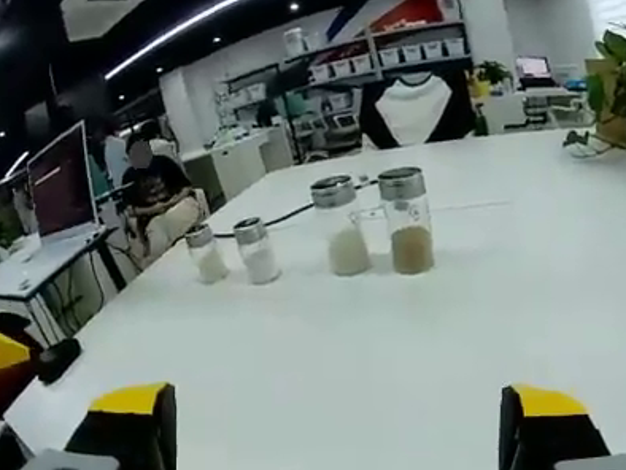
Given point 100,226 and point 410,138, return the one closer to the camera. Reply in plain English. Comparing point 100,226 and point 410,138, the smaller distance from the camera belongs to point 100,226.
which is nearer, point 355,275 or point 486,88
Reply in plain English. Weighing point 355,275 against point 486,88 for camera distance, the nearer is point 355,275.
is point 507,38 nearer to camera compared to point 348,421 No
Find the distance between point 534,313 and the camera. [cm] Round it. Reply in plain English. From the lens, point 534,313 is about 27cm away.
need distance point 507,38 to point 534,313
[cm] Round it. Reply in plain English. In the real scene, point 507,38 and point 534,313 are separated by 528cm, point to point.
